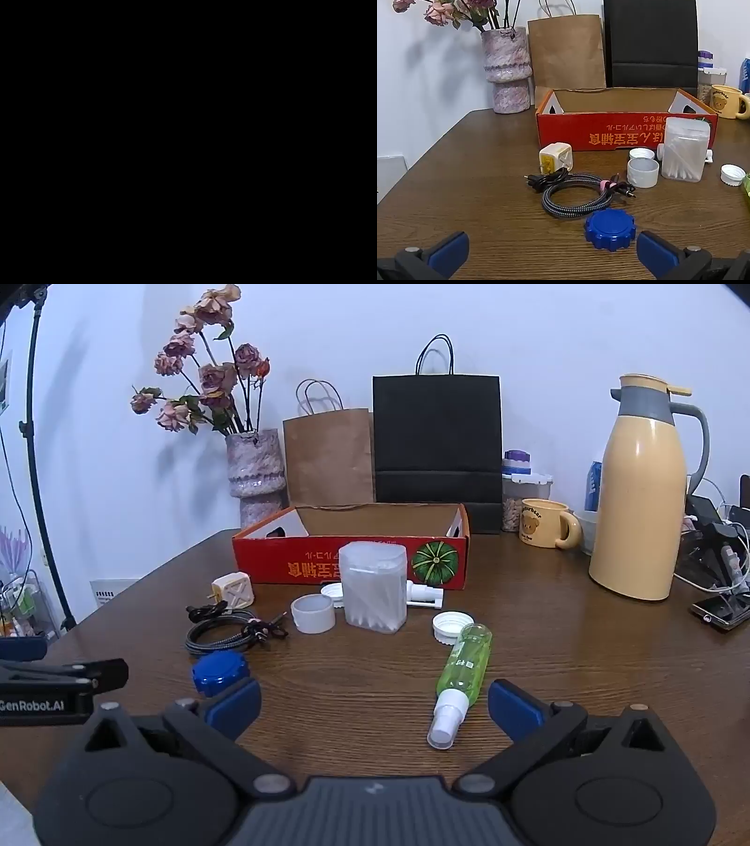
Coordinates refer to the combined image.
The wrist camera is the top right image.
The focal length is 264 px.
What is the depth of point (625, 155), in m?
0.436
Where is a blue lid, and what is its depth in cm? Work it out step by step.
Position in the image: (609, 228)
Endpoints: (584, 230), (635, 230)
Apparent size = 635 − 584 = 51 px
Actual size ≈ 5.3 cm
Depth = focal length × actual size ÷ apparent size = 264 × 5.3 ÷ 51 = 27.4 cm
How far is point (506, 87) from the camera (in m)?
0.691
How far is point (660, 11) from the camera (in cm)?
56.9
